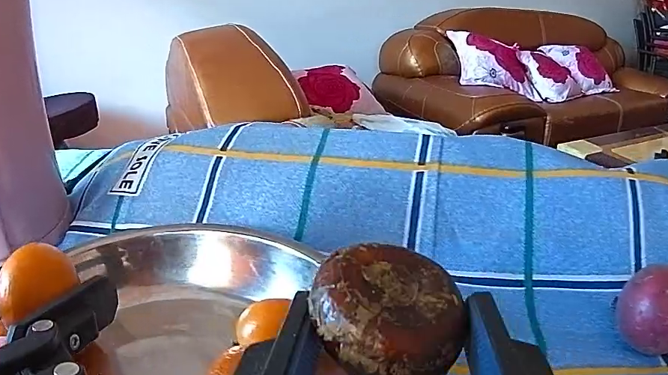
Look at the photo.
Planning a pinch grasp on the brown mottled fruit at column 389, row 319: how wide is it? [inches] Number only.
1.6
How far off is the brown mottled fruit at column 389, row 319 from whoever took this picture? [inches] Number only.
4.1
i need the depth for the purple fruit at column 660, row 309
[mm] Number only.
205
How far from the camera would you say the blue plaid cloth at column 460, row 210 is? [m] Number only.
0.312
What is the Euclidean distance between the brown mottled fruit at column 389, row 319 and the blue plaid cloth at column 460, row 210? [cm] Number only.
21.5
